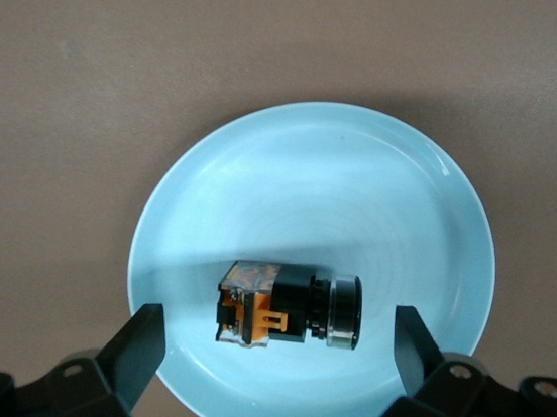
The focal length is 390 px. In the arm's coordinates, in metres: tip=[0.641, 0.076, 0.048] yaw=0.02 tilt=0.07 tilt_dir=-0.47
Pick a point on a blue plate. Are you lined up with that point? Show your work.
Blue plate: at (335, 185)
Going straight down, the gripper lands at: (279, 311)
Error right in the image ≈ 0.031 m
Error up in the image ≈ 0.053 m
Image right, in the arm's axes = (cos(yaw), sin(yaw)) = (cos(0.02), sin(0.02)) = (1.000, 0.020)
Image up, in the arm's axes = (-sin(yaw), cos(yaw)) = (-0.020, 1.000)
Move = error right × image right + error up × image up = 0.031 × (1.000, 0.020) + 0.053 × (-0.020, 1.000) = (0.030, 0.054) m
Goal = tip + move = (0.641, 0.076) + (0.030, 0.054) = (0.671, 0.130) m
Distance to move = √(0.030² + 0.054²) = 0.062 m
Lined up (within 0.02 m)? 0.062 ≥ 0.02, so no
